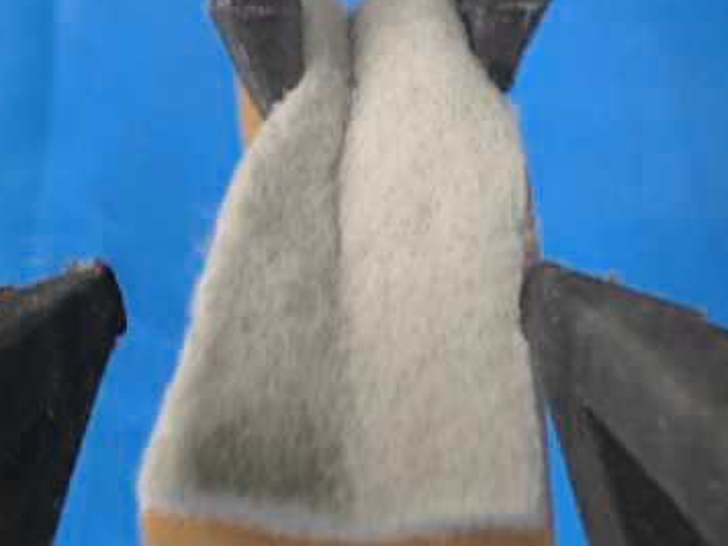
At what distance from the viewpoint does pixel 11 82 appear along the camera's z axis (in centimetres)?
43.6

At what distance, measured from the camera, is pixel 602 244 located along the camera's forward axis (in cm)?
39.4

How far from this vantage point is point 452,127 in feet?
0.719

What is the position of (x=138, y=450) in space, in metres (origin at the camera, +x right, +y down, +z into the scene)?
(-0.061, 0.048, 0.362)

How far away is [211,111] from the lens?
0.427 meters

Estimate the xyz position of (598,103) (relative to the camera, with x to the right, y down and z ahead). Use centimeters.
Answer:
(7.5, -5.4, 42.4)

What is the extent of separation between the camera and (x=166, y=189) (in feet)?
1.343

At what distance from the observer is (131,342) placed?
379 mm

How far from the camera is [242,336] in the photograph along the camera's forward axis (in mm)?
197

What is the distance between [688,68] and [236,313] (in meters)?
0.273

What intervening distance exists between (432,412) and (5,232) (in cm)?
24.7

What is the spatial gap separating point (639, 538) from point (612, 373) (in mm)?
19

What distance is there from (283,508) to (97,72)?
0.930ft

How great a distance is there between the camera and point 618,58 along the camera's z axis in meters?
0.435

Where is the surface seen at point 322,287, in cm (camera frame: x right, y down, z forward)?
(-0.6, 0.2, 20.6)

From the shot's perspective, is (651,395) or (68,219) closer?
(651,395)

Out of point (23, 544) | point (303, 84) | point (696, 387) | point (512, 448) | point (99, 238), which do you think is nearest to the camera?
point (696, 387)

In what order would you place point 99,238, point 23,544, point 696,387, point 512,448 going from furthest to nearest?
point 99,238, point 512,448, point 23,544, point 696,387

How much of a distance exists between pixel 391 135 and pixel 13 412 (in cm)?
11.0

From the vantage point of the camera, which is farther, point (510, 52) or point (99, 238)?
point (99, 238)

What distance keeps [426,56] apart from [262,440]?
7.8 cm

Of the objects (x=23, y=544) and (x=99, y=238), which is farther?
(x=99, y=238)

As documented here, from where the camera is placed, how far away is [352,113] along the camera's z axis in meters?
0.231
